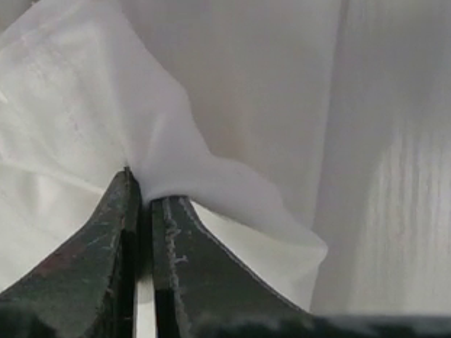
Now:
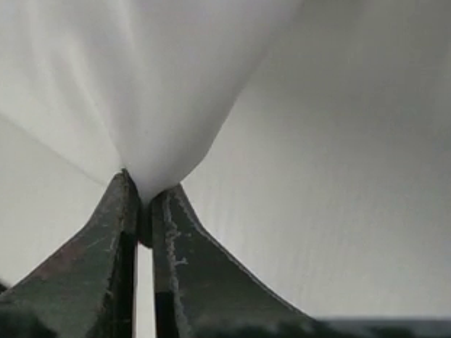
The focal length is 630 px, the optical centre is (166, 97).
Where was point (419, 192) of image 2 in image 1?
out of view
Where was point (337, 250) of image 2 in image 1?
out of view
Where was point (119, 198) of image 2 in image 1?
on the gripper
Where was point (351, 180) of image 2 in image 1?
out of view
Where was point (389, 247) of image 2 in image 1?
out of view
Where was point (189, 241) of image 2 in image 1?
on the gripper
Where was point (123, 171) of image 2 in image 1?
on the gripper
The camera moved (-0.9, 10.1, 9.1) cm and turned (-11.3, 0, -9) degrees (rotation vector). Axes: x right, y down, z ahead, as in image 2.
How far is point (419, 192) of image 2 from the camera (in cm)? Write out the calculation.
Same point in image 1: out of view, so can't triangulate
Estimated depth ≈ 15.4 cm
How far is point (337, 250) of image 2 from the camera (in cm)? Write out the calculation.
Same point in image 1: out of view, so can't triangulate
Estimated depth ≈ 17.4 cm
